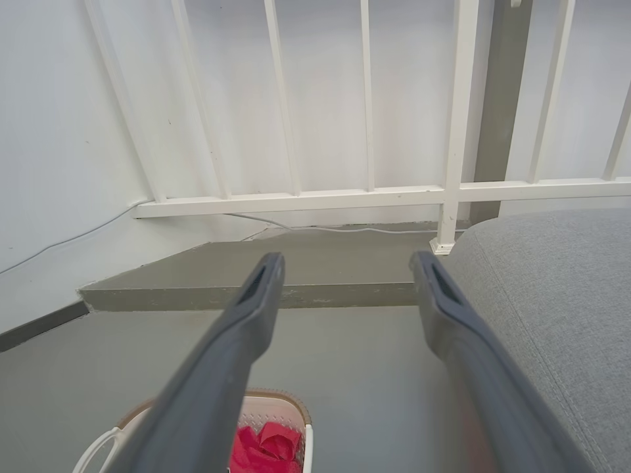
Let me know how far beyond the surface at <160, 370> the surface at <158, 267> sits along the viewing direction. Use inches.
Approximately 10.4 inches
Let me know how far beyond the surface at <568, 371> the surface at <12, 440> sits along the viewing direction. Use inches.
Approximately 14.7 inches
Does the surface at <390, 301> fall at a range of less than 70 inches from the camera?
Yep
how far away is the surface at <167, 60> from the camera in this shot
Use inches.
Approximately 34.1 inches
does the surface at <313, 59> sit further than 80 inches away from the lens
Nope
